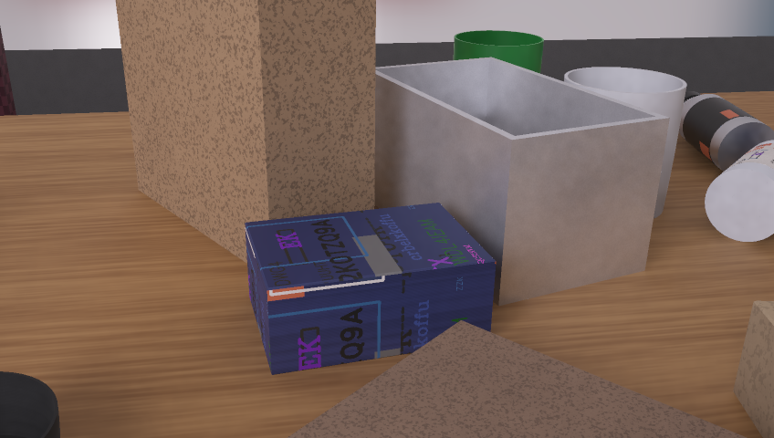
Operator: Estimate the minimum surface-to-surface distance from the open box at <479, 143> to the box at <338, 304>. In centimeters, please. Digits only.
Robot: 1.1
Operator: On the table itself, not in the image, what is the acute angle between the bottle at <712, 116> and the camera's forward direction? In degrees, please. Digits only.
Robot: 0
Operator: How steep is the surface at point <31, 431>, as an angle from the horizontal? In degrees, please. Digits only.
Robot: 81
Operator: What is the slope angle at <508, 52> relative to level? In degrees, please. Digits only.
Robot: 90
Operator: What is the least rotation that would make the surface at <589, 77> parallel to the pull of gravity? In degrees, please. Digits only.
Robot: 0
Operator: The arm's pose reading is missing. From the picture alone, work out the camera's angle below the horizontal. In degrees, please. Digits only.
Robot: 23
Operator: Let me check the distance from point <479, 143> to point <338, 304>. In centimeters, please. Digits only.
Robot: 11.2
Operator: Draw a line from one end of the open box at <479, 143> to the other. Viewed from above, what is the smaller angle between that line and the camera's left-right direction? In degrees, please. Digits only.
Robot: 64
